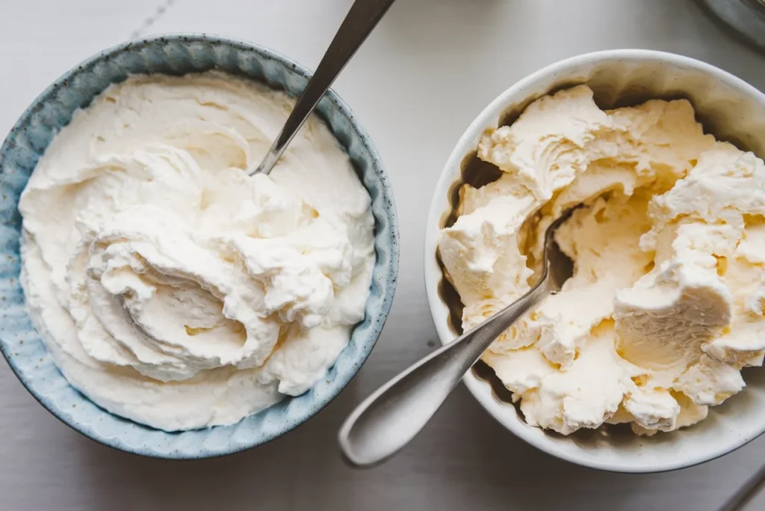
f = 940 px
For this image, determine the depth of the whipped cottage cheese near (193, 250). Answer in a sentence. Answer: The whipped cottage cheese near (193, 250) lies at roughly 33.2 cm from the camera.
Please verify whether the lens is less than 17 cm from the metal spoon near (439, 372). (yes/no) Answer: no
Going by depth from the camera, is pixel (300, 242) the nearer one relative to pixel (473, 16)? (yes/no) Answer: yes
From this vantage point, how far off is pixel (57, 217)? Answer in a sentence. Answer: From the lens, pixel (57, 217) is about 35.9 cm away.
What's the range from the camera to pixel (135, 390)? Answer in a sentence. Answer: Relative to the camera, pixel (135, 390) sits at a depth of 35.3 cm.
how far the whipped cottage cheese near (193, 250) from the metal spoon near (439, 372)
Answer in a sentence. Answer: distance from the whipped cottage cheese near (193, 250) to the metal spoon near (439, 372) is roughly 9.6 cm
